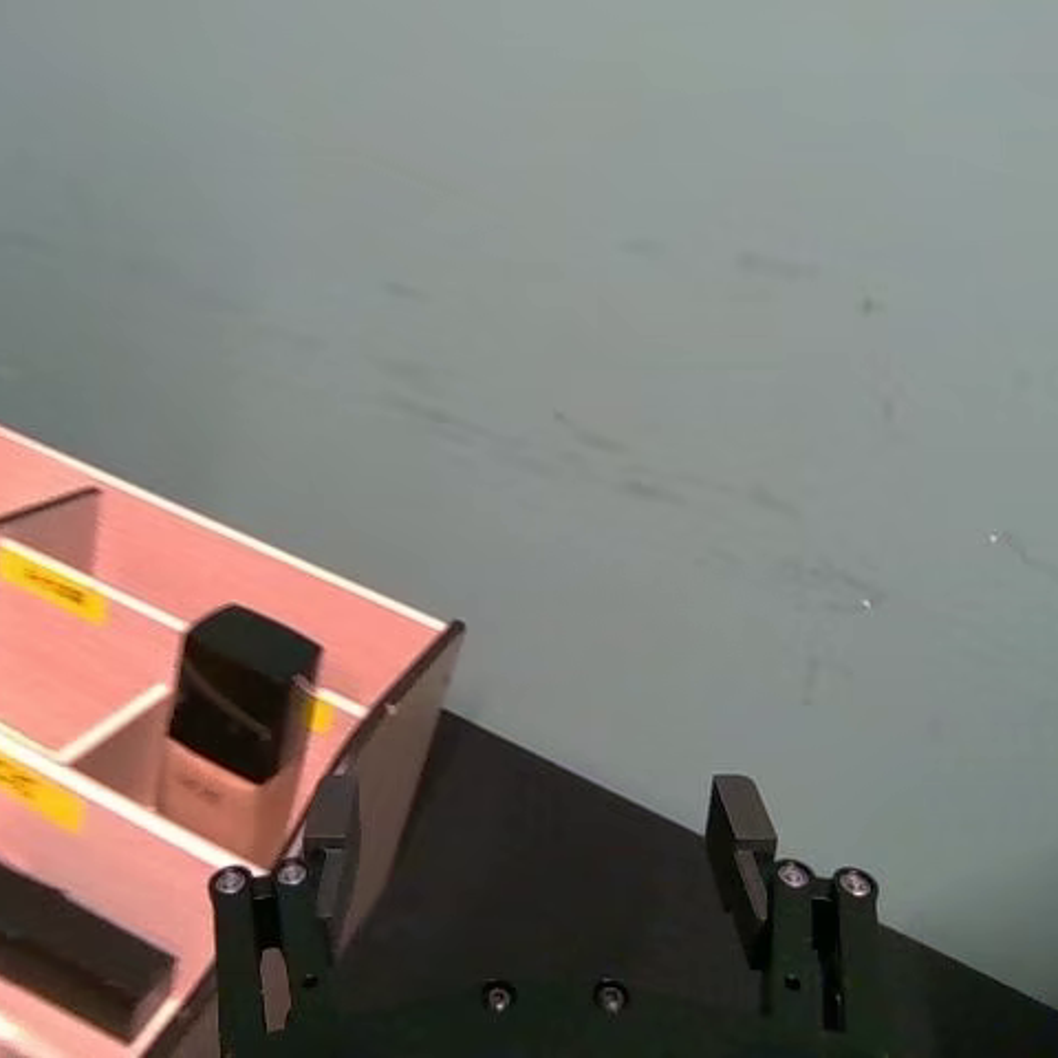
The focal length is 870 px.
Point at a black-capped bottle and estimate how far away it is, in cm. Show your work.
Position in the image: (236, 706)
Edge pixels: (170, 719), (302, 743)
Apparent size = sqrt((302 - 170)^2 + (743 - 719)^2) = 134 px
True size: about 4.2 cm
Distance from the camera = focal length * true size / apparent size = 870 * 4.2 / 134 = 27.3 cm
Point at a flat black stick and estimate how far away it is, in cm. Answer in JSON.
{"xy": [38, 942], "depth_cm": 24.7}
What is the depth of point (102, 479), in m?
0.358
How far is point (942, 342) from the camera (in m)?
0.380
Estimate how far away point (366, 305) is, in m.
0.477
